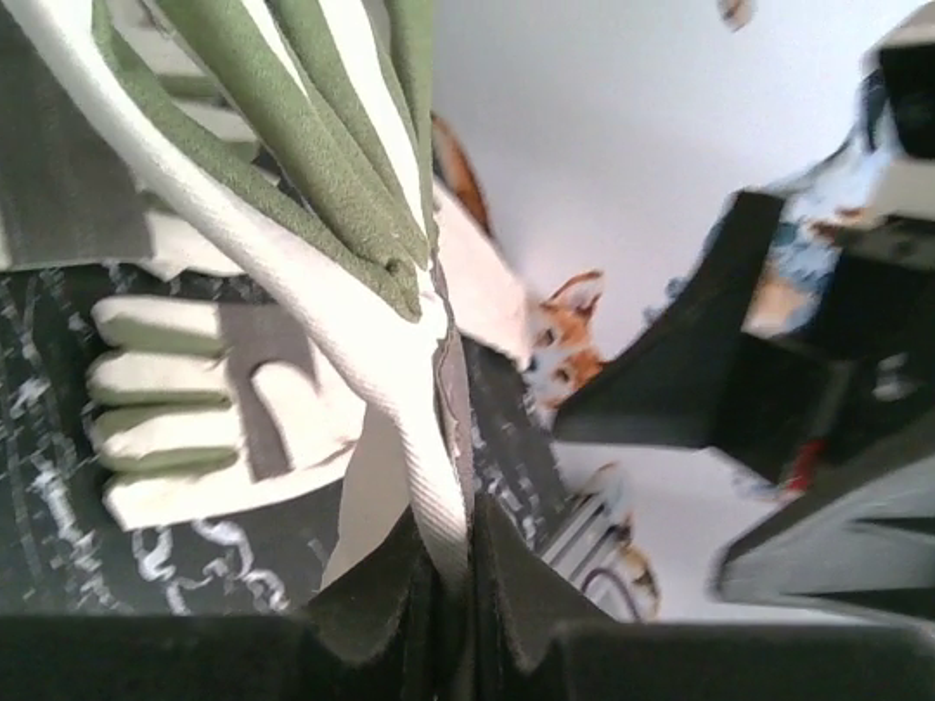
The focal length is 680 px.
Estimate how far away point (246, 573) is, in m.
0.421
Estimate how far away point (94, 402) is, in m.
0.369
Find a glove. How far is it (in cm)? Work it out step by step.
Location: (229, 416)
Edge pixels: (225, 303), (225, 513)
Span in pixels = 513 - 303 = 210 px
Physical span ≈ 13.7 cm
Distance = focal length · physical span / span in pixels = 680 · 13.7 / 210 = 44.4 cm
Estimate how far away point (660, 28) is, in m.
0.612
